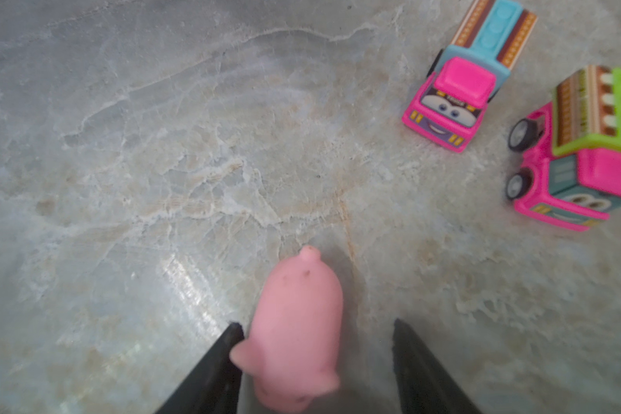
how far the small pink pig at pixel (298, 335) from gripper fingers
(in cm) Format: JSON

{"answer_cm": 1.8}

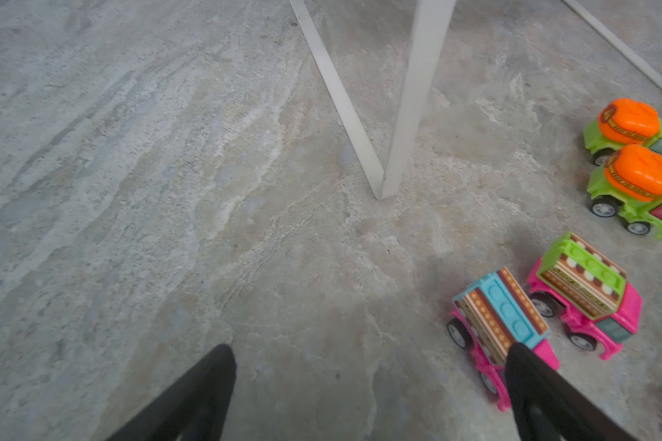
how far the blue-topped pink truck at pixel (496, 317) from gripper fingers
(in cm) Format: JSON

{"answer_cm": 5.6}

